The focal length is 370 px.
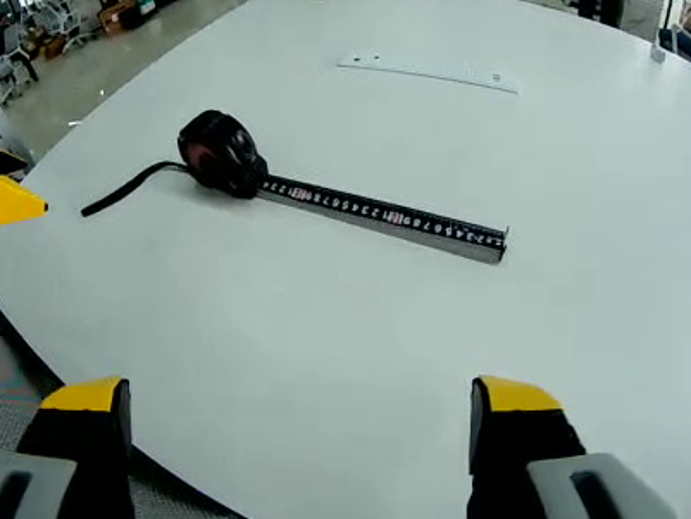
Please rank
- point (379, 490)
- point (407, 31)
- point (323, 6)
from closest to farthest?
point (379, 490) → point (407, 31) → point (323, 6)

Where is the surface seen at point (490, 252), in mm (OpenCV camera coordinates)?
(126, -3, 299)

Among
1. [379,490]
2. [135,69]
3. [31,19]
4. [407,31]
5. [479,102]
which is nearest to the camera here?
[379,490]

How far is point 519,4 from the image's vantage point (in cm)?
73.0

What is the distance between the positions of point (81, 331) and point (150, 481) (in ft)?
0.540

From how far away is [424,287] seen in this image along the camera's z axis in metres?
0.298

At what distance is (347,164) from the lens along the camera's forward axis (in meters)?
0.386

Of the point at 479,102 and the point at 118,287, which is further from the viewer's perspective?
the point at 479,102

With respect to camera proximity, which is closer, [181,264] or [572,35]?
[181,264]

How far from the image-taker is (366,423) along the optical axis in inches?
9.40

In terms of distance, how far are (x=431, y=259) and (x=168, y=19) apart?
14.622ft

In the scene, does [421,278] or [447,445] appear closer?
[447,445]

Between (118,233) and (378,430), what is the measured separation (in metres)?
0.334

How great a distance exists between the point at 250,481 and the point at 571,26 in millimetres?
1051

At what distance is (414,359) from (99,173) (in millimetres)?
471

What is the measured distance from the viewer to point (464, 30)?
1.987ft

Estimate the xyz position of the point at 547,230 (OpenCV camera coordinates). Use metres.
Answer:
(0.199, -0.022, 0.320)

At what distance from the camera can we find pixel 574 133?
1.314ft

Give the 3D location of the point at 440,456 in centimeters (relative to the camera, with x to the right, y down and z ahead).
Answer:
(6.8, 13.7, 22.1)

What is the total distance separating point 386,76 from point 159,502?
1.901ft

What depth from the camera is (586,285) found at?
28.2 cm

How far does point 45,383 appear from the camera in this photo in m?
0.256

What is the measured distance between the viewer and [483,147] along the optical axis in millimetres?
392
